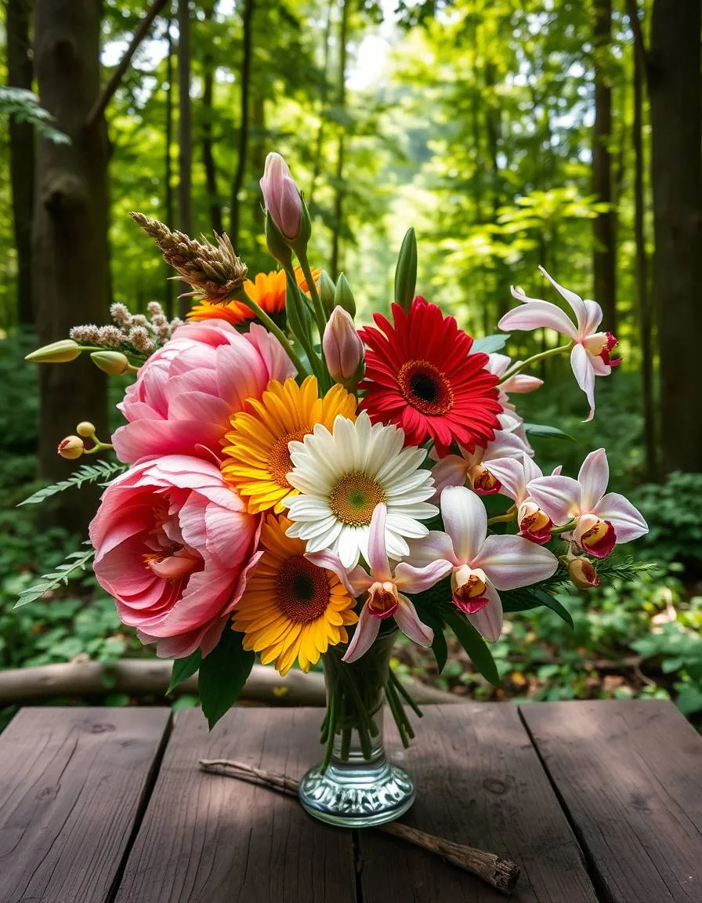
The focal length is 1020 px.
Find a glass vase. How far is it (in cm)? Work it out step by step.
Pixel: (357, 745)
Edges: (354, 826), (381, 633)
Apparent size = √((381 − 354)² + (826 − 633)²) = 195 px
Actual size ≈ 14.5 cm
Distance from the camera = focal length × actual size / apparent size = 1020 × 14.5 / 195 = 75.8 cm
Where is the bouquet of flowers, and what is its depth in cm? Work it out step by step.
Pixel: (329, 483)
Edges: (113, 316), (564, 614)
Apparent size = √((564 − 113)² + (614 − 316)²) = 541 px
Actual size ≈ 34.2 cm
Distance from the camera = focal length × actual size / apparent size = 1020 × 34.2 / 541 = 64.5 cm
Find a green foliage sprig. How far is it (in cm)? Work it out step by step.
Pixel: (78, 480)
Edges: (17, 505), (125, 464)
Apparent size = √((125 − 17)² + (505 − 464)²) = 116 px
Actual size ≈ 8.0 cm
Distance from the camera = focal length × actual size / apparent size = 1020 × 8.0 / 116 = 70.3 cm
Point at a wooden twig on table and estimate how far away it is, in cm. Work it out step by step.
Pixel: (424, 839)
Edges: (202, 759), (516, 878)
Apparent size = √((516 − 202)² + (878 − 759)²) = 336 px
Actual size ≈ 23.7 cm
Distance from the camera = focal length × actual size / apparent size = 1020 × 23.7 / 336 = 71.9 cm
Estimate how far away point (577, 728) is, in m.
0.899
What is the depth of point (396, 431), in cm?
62.7
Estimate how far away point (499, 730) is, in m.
0.901
